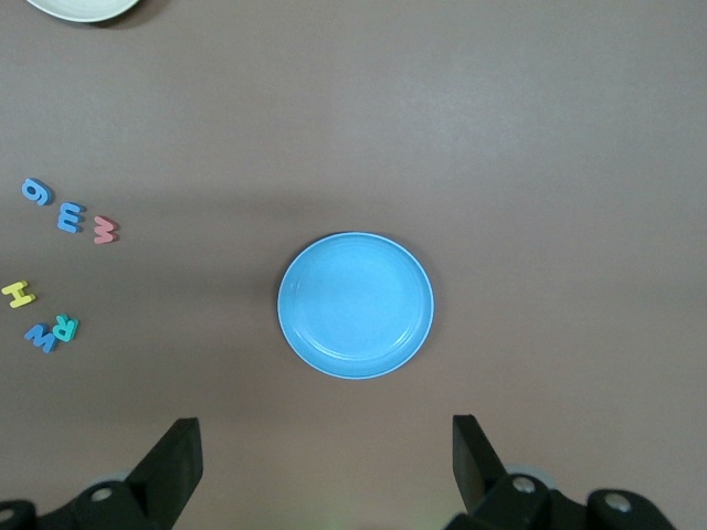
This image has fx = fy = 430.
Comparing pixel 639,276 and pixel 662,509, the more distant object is pixel 662,509.
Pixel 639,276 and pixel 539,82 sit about 277 millimeters from each other.
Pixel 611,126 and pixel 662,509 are 566 millimeters apart.
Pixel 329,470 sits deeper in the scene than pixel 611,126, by 135 millimeters.
